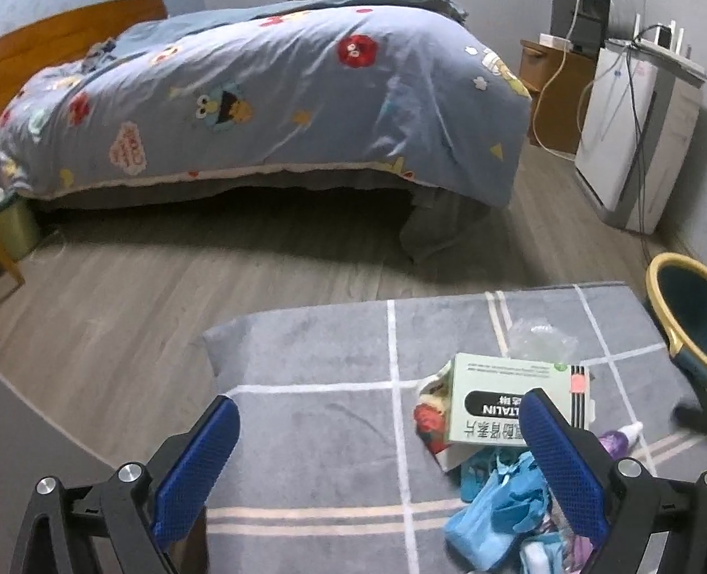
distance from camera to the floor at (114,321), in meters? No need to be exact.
about 0.69 meters
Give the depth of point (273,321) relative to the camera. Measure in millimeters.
about 370 millimeters
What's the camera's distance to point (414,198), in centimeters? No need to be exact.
about 70 centimeters
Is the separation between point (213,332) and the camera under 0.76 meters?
yep
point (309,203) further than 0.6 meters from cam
yep
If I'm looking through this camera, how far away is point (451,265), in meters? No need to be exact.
about 0.78 meters
